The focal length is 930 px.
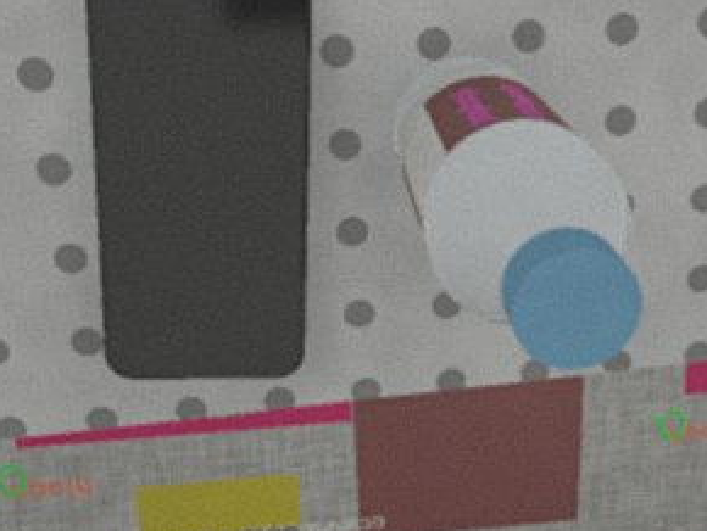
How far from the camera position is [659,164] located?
353 millimetres

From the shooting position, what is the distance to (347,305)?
14.60 inches

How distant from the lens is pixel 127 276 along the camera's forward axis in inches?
13.86

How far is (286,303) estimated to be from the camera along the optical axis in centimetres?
36.0

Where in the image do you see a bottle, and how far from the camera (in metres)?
(518, 213), 0.223 metres

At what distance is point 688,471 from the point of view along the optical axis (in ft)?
1.36

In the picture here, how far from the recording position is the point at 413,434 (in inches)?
15.68

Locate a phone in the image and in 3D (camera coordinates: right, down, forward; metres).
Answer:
(201,169), at (-0.054, -0.035, 0.337)

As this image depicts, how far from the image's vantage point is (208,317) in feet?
1.18
